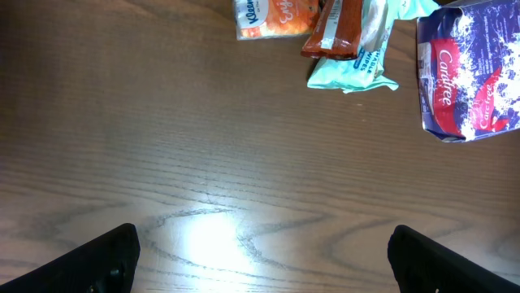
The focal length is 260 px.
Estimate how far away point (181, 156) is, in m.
0.267
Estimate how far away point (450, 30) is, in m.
0.225
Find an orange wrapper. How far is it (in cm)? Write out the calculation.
Pixel: (270, 19)
Opposite edges: (236, 19), (317, 19)
Size in the image = 317 - 236 = 81 px
Real size ≈ 7.1 cm
Distance from the camera = focal length * real size / size in the image = 260 * 7.1 / 81 = 22.8 cm
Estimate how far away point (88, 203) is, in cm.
26.3
